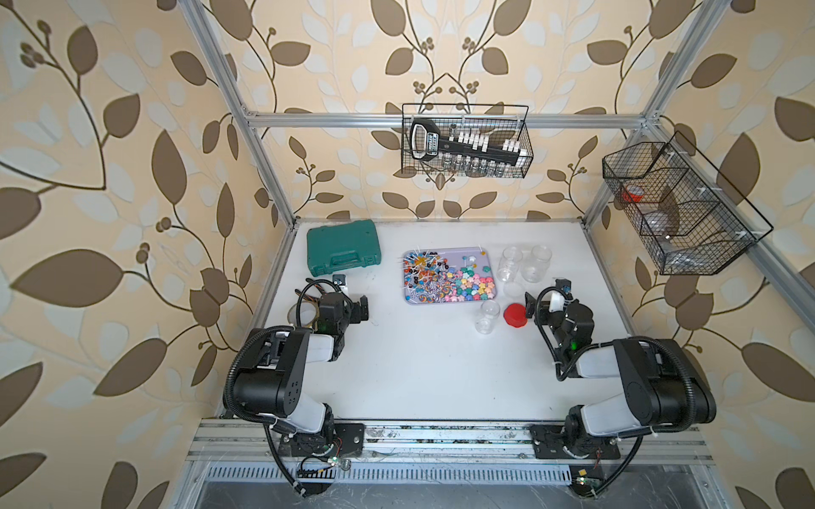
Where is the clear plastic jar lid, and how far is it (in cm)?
(512, 290), 104.0 cm
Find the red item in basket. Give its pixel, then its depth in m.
(636, 198), 0.833 m
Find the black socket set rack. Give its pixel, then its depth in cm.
(426, 141), 87.3 cm
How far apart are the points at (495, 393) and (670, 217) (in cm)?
64.6
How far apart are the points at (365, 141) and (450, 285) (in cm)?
53.7
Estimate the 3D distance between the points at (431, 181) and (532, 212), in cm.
42.8
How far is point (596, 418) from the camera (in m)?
0.613
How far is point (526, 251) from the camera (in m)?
0.987
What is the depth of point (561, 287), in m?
0.790
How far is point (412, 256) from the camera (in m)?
1.096
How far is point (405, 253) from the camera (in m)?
1.118
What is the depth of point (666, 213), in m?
0.793
